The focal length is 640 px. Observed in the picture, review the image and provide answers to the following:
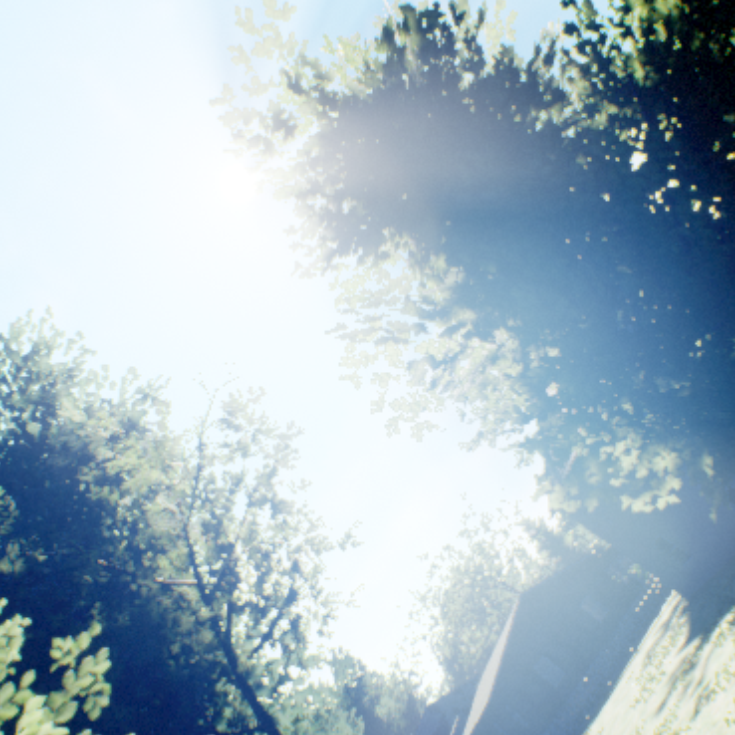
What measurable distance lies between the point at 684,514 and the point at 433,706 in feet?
167

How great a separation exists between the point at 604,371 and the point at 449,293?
4.53 ft

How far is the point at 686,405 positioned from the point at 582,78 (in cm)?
299

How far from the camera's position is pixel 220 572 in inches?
870

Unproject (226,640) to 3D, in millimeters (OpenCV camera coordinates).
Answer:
(-4562, 8946, 20515)

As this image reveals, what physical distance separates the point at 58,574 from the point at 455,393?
83.6 ft

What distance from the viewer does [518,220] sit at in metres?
3.79

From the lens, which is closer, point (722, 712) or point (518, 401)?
point (518, 401)

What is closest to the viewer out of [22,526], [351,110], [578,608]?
[351,110]

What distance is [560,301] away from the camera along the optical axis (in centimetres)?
369

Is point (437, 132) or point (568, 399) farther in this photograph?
point (437, 132)

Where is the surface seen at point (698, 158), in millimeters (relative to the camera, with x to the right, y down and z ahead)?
(2113, -1319, 4037)

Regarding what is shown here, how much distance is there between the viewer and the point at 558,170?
4.24 metres

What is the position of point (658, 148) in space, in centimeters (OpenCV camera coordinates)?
(174, -129, 379)

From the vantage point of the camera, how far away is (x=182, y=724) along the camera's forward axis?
23224 mm

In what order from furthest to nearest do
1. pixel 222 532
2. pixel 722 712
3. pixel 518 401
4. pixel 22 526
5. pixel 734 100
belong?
pixel 22 526
pixel 222 532
pixel 722 712
pixel 518 401
pixel 734 100

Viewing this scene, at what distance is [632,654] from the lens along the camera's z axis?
3182 centimetres

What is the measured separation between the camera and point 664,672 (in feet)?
66.5

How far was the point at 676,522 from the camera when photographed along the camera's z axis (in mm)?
24300

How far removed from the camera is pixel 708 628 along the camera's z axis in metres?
18.5

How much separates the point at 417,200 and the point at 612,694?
31.0 metres

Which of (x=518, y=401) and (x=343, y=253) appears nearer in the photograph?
(x=343, y=253)

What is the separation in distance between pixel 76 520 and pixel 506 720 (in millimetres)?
28567
